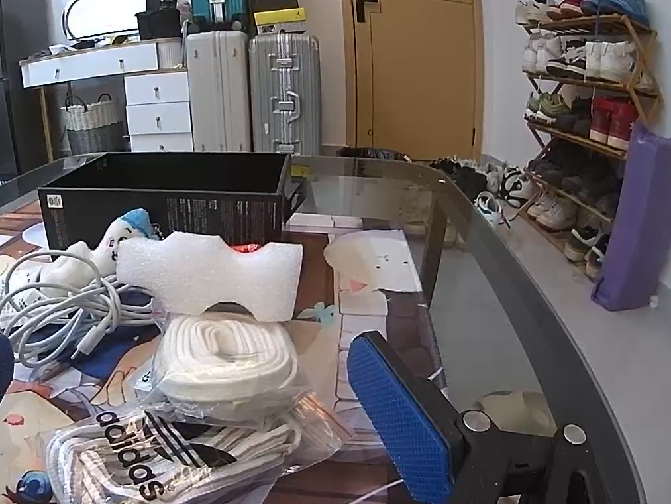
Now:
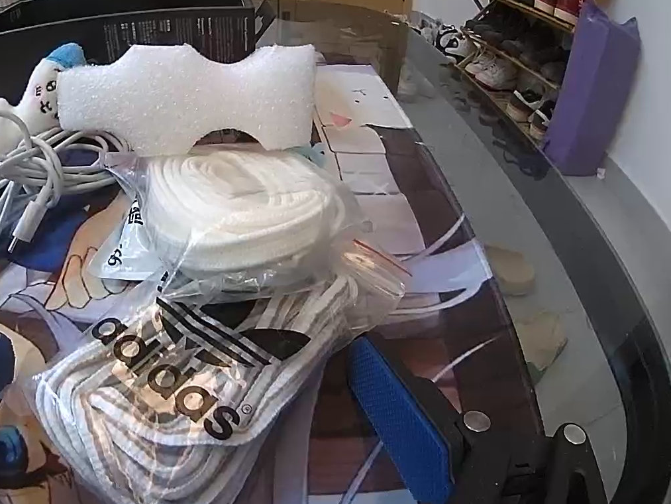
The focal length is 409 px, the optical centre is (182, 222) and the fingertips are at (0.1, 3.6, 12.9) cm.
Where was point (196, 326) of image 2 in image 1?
[164, 433]
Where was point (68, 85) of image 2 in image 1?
[125, 252]
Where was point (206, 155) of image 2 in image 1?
[212, 320]
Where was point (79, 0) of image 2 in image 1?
[156, 159]
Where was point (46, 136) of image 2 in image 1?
[112, 279]
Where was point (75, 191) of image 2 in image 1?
[128, 324]
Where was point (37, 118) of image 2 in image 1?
[108, 263]
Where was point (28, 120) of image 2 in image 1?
[101, 264]
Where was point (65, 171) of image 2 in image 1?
[123, 308]
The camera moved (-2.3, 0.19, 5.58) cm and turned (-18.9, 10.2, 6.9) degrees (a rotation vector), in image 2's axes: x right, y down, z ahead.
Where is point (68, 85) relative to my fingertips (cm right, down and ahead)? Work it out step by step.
In image 1: (125, 252)
Lens distortion: too large to triangulate
Estimated depth ≈ 13.8 cm
Right of the camera ≈ -4.1 cm
Down from the camera ≈ -4.9 cm
Offset = (right, down, depth) − fingertips = (-4.1, -4.9, 13.8) − (0.1, 3.6, 12.9) = (-4.2, -8.5, 0.9) cm
Between the fingers? no
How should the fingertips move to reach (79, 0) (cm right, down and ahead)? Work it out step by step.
In image 1: (156, 159)
Lens distortion: too large to triangulate
Estimated depth ≈ 26.2 cm
Right of the camera ≈ -7.6 cm
Down from the camera ≈ -16.3 cm
Offset = (right, down, depth) − fingertips = (-7.6, -16.3, 26.2) − (0.1, 3.6, 12.9) = (-7.7, -19.9, 13.3) cm
Between the fingers? no
